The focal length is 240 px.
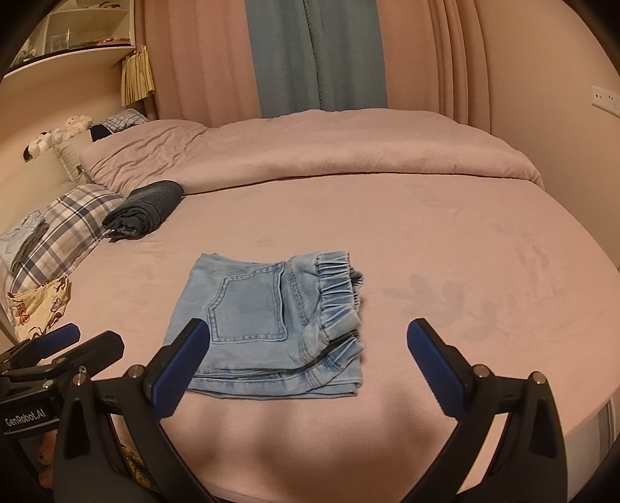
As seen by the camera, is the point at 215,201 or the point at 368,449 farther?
the point at 215,201

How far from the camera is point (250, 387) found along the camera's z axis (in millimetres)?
197

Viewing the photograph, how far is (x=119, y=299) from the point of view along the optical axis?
1.141ft

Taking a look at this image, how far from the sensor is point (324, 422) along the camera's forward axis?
17.8 centimetres

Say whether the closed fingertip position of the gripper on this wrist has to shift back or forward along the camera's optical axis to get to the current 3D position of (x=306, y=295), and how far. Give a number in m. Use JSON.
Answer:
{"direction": "forward", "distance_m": 0.105}

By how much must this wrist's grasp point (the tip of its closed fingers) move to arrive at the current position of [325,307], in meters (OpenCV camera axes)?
(0.012, 0.010, 0.080)

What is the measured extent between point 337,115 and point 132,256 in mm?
1055

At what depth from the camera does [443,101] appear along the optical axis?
1.048 m

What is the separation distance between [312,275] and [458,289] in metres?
0.200

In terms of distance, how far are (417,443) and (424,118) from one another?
1.233 meters

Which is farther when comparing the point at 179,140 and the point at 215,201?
the point at 179,140

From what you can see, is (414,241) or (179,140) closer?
(414,241)

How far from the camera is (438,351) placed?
8.2 centimetres

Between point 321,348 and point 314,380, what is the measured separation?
0.144ft

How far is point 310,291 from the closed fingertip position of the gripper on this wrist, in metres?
0.101

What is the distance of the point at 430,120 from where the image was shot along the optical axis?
2.930 ft

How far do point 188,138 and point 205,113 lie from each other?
0.389m

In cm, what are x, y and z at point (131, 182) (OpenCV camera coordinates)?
(-72.6, -29.4, 73.1)

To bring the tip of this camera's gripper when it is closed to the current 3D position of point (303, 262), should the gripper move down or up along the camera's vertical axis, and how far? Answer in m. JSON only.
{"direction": "up", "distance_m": 0.028}

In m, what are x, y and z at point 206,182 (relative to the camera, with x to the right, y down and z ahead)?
(-0.326, -0.226, 0.673)

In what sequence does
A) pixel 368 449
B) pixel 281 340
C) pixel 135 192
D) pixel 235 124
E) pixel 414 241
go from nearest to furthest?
1. pixel 368 449
2. pixel 281 340
3. pixel 414 241
4. pixel 135 192
5. pixel 235 124

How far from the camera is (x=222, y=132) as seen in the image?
3.650 ft

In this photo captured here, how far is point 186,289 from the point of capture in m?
0.292

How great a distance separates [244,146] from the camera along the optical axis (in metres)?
0.821

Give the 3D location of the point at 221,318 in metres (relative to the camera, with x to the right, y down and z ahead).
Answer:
(-0.107, 0.076, 0.265)

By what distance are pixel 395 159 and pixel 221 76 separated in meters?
1.300

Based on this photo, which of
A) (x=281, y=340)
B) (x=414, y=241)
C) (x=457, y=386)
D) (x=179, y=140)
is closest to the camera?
(x=457, y=386)
